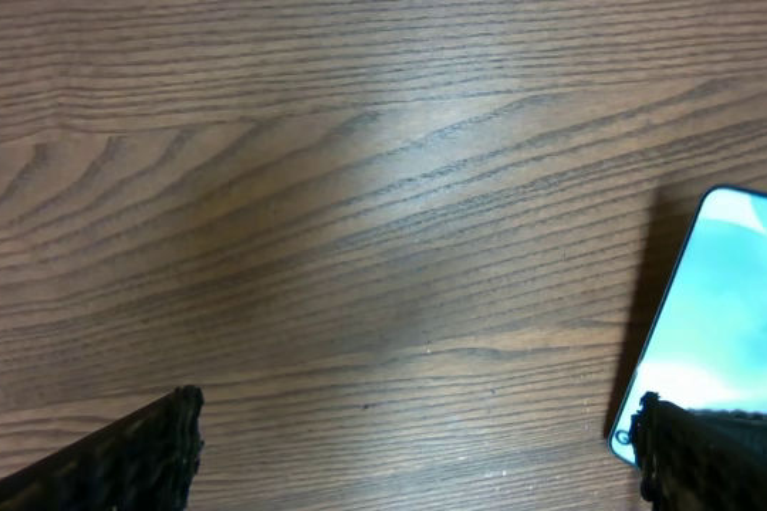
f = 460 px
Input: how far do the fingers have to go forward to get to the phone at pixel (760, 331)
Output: around 10.9 cm
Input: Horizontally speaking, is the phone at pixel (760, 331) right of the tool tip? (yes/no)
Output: yes
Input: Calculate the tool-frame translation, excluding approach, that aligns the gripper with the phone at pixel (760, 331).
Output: 16.1 cm to the right, then 5.5 cm down
